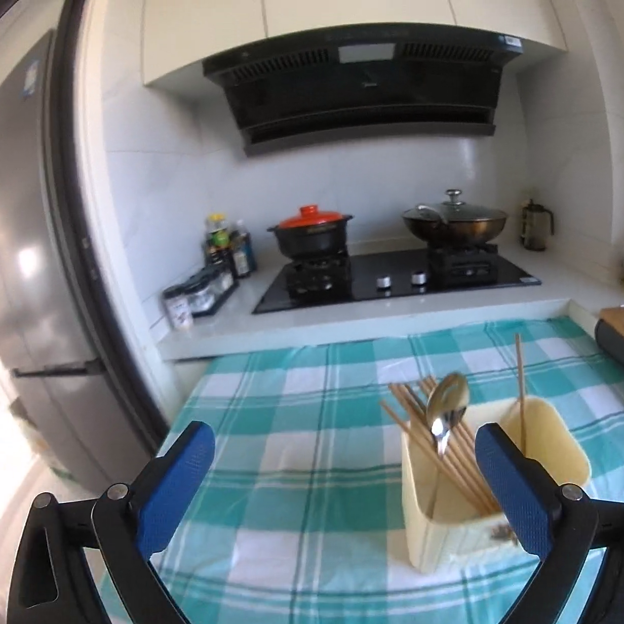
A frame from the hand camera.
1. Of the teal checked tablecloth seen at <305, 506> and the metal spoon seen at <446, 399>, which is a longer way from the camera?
The teal checked tablecloth, I'd say.
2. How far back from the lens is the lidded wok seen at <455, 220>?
Its depth is about 70.7 centimeters.
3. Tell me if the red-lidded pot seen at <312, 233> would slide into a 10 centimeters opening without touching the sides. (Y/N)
N
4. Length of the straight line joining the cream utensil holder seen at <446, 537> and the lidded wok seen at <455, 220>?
My estimate is 70.7 centimeters.
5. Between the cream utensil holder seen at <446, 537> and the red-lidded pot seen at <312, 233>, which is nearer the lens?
The nearer one is the cream utensil holder.
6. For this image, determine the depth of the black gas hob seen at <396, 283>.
About 78.9 centimeters.
